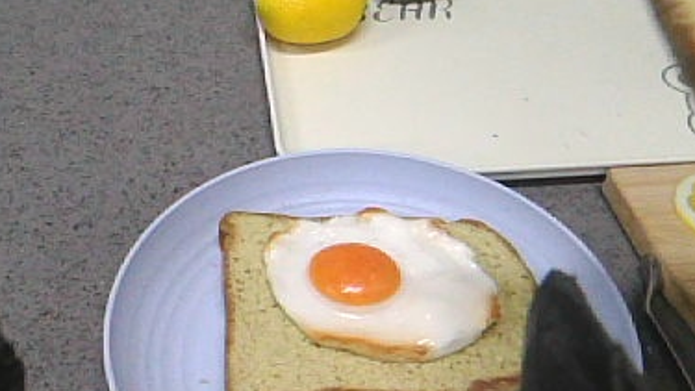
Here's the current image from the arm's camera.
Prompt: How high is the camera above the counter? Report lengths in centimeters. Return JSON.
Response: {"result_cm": 32.7}

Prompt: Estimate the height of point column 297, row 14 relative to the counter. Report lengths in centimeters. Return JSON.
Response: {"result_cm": 3.4}

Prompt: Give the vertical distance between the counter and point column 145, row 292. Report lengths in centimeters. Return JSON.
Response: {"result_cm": 2.3}

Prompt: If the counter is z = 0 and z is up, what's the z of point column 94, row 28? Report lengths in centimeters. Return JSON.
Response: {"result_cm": 0.0}

